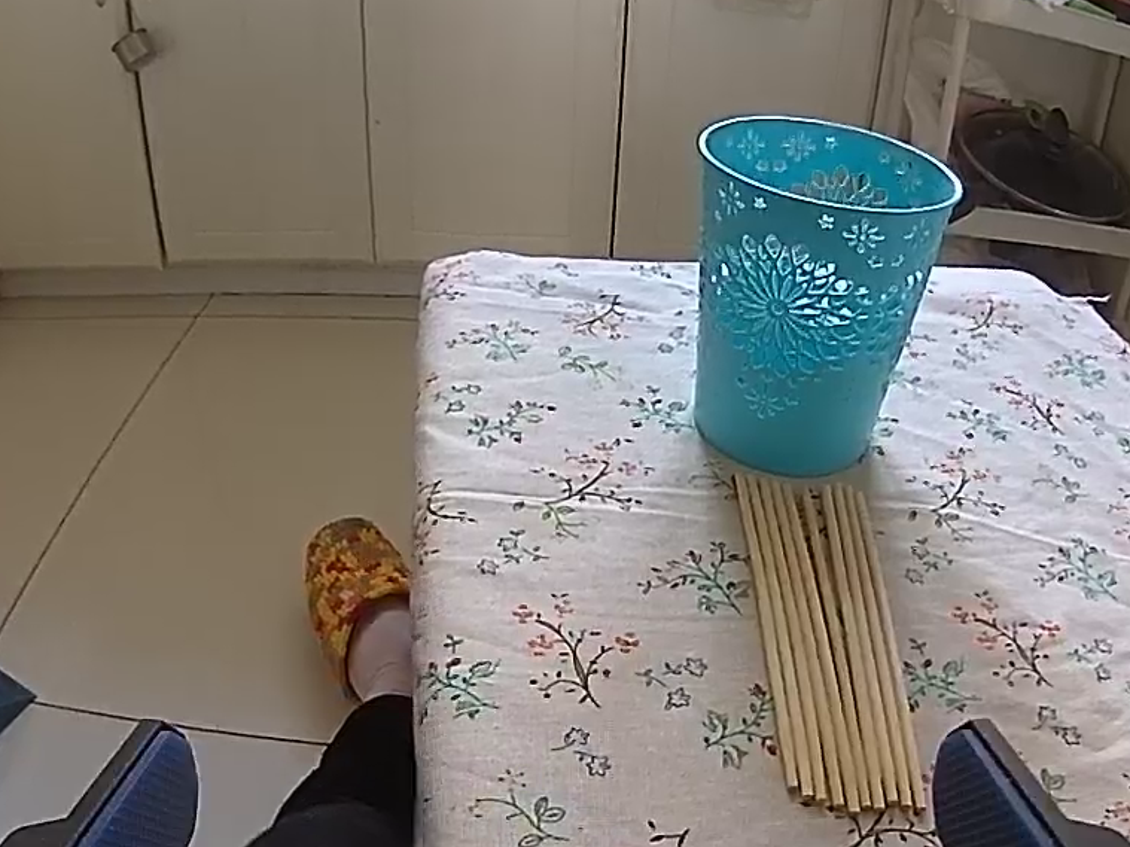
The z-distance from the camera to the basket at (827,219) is 36.9 cm.
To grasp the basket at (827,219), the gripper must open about 10.6 cm.
